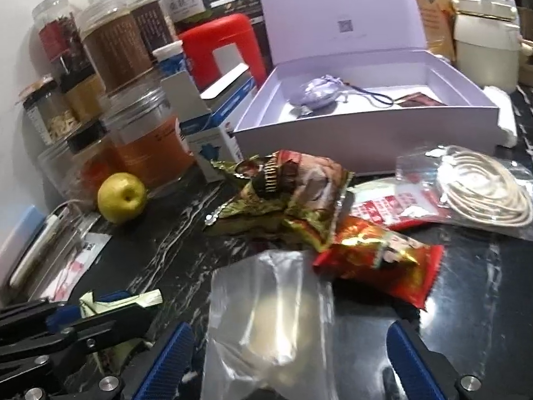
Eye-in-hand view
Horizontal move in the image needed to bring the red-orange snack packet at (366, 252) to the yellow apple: left.
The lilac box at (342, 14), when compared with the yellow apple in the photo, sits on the right.
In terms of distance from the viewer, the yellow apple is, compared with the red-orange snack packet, farther.
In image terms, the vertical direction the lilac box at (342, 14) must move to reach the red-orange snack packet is down.
